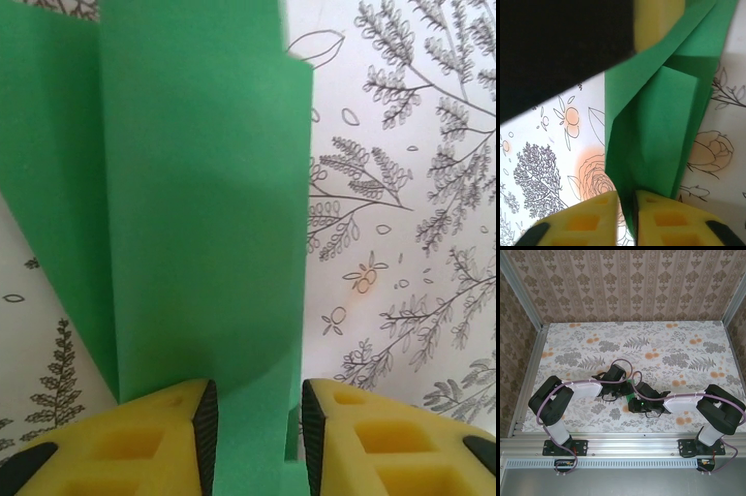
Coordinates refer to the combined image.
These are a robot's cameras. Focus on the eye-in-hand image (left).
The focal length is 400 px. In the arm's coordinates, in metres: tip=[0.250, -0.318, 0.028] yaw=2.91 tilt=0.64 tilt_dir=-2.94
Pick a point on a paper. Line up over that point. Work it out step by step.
Paper: at (196, 207)
Where the gripper would land: (246, 385)
Gap right in the picture ≈ -0.013 m
Gap up in the picture ≈ 0.045 m
Picture right, in the arm's axes = (cos(yaw), sin(yaw)) = (cos(2.91), sin(2.91)) = (-0.973, 0.230)
Picture up, in the arm's axes = (-sin(yaw), cos(yaw)) = (-0.230, -0.973)
Move = gap right · picture right + gap up · picture up = -0.013 · (-0.973, 0.230) + 0.045 · (-0.230, -0.973) = (0.002, -0.047) m
Target = tip + move = (0.250, -0.318) + (0.002, -0.047) = (0.252, -0.365) m
Length of the move = √(0.002² + (-0.047)²) = 0.047 m
Lined up to begin with (within 0.02 m)? 0.047 ≥ 0.02, so no
